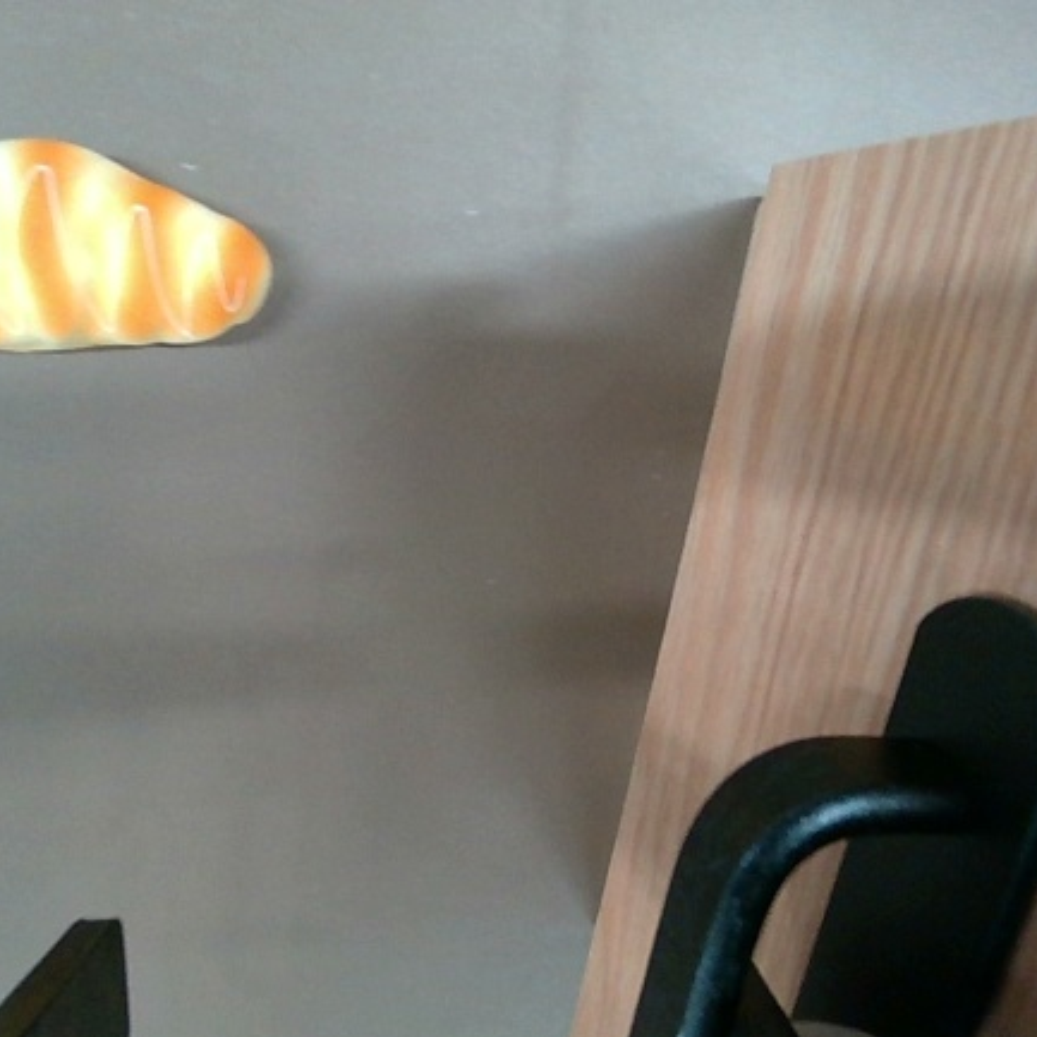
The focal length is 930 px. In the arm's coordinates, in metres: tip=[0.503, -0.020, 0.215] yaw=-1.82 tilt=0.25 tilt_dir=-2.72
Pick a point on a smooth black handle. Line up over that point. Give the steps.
Smooth black handle: pixel (722, 853)
Spot straight below the gripper: (340, 531)
Offset right in the picture ≈ 0.046 m
Offset up in the picture ≈ 0.022 m (as if seen from straight overhead; perspective puts the point's pixel below the landing spot)
Picture right, in the arm's axes = (cos(yaw), sin(yaw)) = (cos(-1.82), sin(-1.82)) = (-0.247, -0.969)
Picture up, in the arm's axes = (-sin(yaw), cos(yaw)) = (0.969, -0.247)
Move = offset right * picture right + offset up * picture up = 0.046 * (-0.247, -0.969) + 0.022 * (0.969, -0.247) = (0.010, -0.050) m
Target = tip + move = (0.503, -0.020) + (0.010, -0.050) = (0.513, -0.070) m
Distance to move = sqrt(0.010^2 + (-0.050)^2) = 0.051 m
Already lined up (within 0.02 m)? 0.051 >= 0.02, so no
